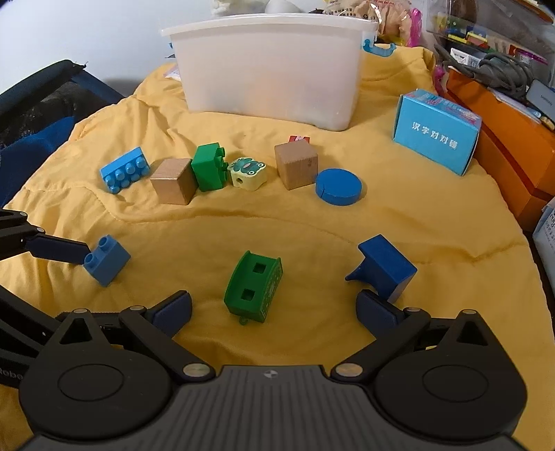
Q1. camera distance: the white bin @ (270, 86) less than pixel (461, 266)? Write 1 for yes and 0 for no.
A1. 0

Q2. Where in the image do you see a dark blue block, and how far from the camera (in cm)?
A2. (385, 268), 12.2 centimetres

Q3. Need depth of pixel (69, 304) from the camera.
A3. ~13.5 centimetres

Q4. For this image, determine the depth of pixel (402, 397).
A4. ~4.1 centimetres

